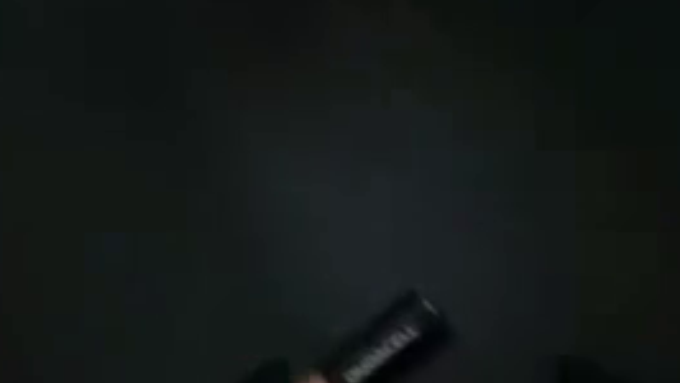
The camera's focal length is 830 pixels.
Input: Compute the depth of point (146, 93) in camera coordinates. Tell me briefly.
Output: Measured from the camera, point (146, 93) is 0.257 m away.
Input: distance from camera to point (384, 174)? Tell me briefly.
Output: The camera sees point (384, 174) at a depth of 0.228 m.
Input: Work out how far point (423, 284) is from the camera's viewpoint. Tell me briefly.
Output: Point (423, 284) has a depth from the camera of 0.217 m.
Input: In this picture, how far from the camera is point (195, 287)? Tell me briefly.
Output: Point (195, 287) lies at roughly 0.235 m from the camera.
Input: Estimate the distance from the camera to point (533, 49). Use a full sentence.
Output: Relative to the camera, point (533, 49) sits at a depth of 0.225 m.
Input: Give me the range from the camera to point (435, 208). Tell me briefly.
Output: The picture puts point (435, 208) at a depth of 0.222 m.
